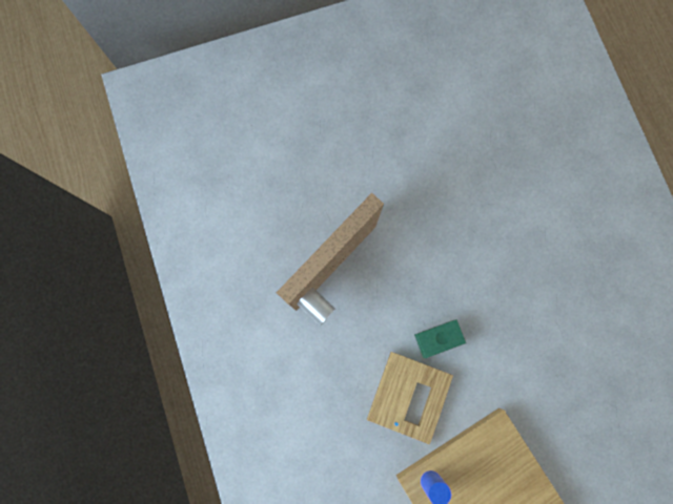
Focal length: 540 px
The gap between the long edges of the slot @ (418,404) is 23 millimeters.
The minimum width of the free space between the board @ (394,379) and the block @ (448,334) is 8 millimeters.
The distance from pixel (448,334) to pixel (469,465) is 174 millimeters.
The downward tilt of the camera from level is 80°.
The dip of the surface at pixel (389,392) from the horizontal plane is 0°.
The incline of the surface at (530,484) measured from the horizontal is 0°.
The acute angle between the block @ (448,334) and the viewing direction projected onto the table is 69°.
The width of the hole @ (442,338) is 18 millimeters.
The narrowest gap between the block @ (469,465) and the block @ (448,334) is 100 millimeters.
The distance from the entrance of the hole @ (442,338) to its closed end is 4 millimeters.
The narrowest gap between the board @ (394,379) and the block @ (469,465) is 12 millimeters.
